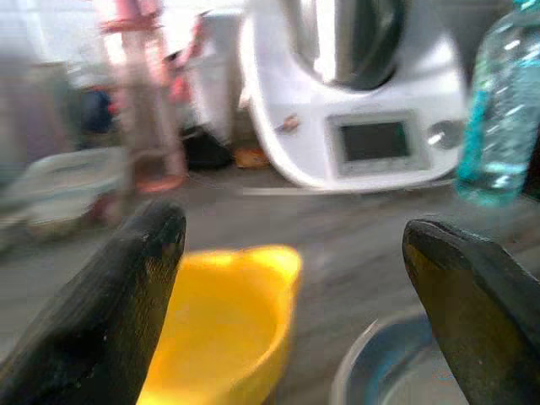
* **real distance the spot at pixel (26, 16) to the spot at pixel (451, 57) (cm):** 61
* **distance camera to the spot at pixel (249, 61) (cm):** 45
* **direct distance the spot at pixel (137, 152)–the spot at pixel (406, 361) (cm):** 41
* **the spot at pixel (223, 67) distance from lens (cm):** 55
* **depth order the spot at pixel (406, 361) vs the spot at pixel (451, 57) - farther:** spot at pixel (451, 57)
